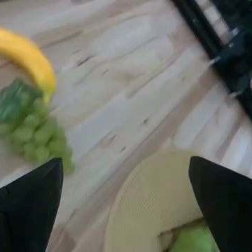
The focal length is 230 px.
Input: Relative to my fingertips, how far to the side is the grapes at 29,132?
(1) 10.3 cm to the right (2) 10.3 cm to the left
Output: (2) 10.3 cm to the left
